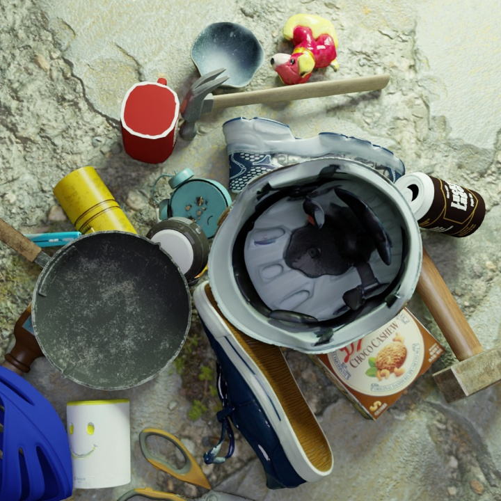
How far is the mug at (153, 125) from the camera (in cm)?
92.5
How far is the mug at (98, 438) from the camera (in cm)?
83.0
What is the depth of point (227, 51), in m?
0.944
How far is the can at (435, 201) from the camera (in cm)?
90.0
